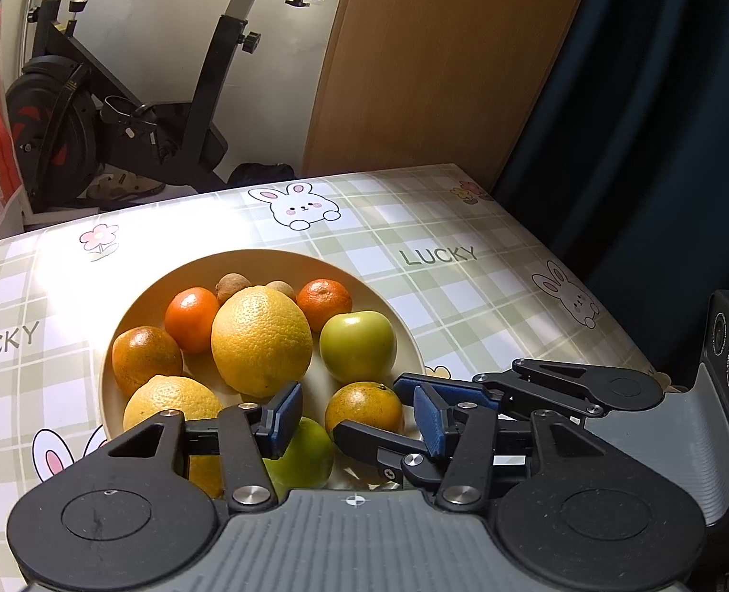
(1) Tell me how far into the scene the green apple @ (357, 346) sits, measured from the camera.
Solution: 19.2 centimetres.
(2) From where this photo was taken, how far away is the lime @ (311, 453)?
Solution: 13.9 centimetres.
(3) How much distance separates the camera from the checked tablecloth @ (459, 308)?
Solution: 29.4 centimetres.
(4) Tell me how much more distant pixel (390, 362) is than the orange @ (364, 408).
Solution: 3.2 centimetres.
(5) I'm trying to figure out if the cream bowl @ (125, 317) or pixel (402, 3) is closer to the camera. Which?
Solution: The cream bowl @ (125, 317).
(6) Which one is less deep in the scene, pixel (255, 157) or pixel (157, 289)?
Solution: Pixel (157, 289).
